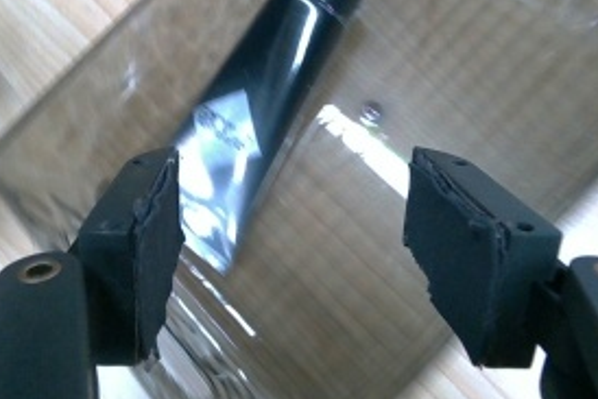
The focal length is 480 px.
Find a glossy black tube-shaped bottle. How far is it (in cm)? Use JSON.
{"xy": [232, 134], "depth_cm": 21.3}
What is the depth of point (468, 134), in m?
0.214
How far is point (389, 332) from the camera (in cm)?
20.1
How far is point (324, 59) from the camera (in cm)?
21.8
